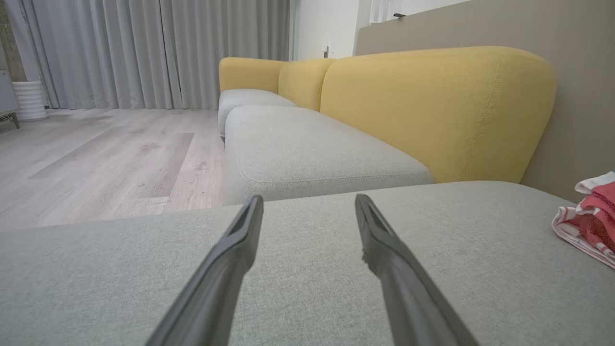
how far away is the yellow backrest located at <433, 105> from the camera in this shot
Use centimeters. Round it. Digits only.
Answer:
71
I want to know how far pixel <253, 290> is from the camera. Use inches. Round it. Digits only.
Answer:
8
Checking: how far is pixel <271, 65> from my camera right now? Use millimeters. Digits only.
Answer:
2484
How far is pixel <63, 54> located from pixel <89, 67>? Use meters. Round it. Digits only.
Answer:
0.28
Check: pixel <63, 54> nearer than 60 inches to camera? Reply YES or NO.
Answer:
NO
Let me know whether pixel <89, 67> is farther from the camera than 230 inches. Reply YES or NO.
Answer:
NO
